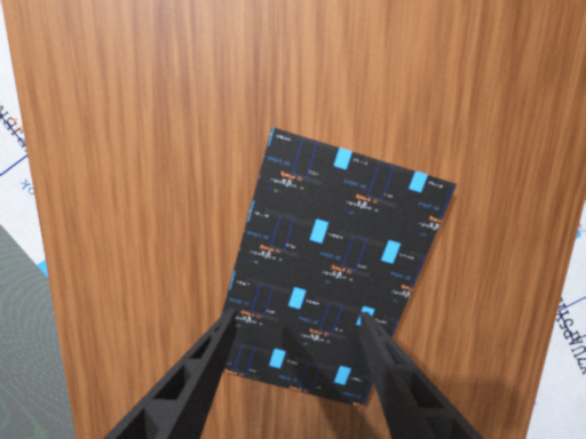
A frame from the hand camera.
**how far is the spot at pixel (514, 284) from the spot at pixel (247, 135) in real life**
225 mm.

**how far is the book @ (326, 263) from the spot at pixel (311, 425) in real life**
153 mm.

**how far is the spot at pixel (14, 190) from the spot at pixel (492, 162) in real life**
334 mm.

